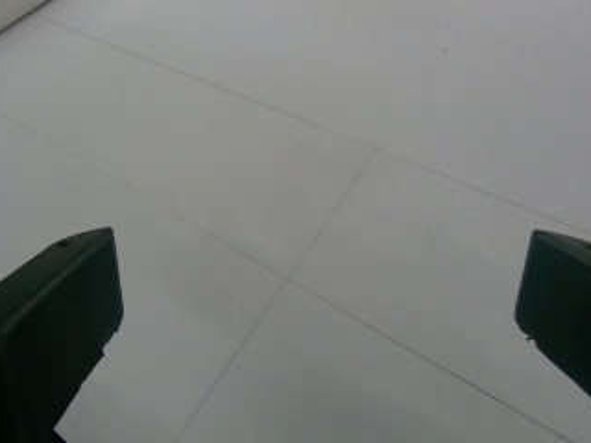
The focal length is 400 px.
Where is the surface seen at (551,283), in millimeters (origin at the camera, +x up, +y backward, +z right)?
(-12, -82, 51)

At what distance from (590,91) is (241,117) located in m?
0.208

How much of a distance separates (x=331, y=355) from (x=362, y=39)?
0.217 m

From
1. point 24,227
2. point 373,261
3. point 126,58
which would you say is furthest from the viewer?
point 126,58

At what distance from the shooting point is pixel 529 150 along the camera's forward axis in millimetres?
222

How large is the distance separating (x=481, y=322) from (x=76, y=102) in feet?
0.928

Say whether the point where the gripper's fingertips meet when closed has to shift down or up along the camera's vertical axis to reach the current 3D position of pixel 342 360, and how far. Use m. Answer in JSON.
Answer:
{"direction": "down", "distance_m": 0.054}

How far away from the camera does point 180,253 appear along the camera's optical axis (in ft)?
0.678

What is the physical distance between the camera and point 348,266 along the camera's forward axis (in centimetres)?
19.6

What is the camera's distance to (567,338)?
7.9 cm

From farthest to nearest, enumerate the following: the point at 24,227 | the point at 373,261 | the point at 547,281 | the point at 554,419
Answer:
the point at 24,227 > the point at 373,261 > the point at 554,419 > the point at 547,281

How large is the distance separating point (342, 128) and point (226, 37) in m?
0.127

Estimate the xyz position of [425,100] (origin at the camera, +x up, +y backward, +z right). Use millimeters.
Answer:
(74, -247, 79)

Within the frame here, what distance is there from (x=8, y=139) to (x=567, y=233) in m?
0.335

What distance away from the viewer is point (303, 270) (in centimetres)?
19.7

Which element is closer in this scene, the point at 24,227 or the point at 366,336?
the point at 366,336

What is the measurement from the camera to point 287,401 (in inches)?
6.57

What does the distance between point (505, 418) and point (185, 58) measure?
0.285m

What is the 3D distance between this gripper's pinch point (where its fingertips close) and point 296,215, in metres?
0.101

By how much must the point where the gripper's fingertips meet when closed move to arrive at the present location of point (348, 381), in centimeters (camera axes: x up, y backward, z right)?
(-6.1, -5.6, 1.8)

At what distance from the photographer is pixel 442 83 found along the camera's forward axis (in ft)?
0.832

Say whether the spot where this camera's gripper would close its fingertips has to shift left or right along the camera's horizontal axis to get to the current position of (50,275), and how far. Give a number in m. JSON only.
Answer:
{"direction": "left", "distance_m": 0.047}

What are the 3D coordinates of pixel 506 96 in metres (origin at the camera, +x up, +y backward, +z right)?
(0.075, -0.243, 0.126)

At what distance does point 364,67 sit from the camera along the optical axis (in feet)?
0.878

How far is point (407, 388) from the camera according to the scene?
166 millimetres

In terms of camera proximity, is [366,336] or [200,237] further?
[200,237]
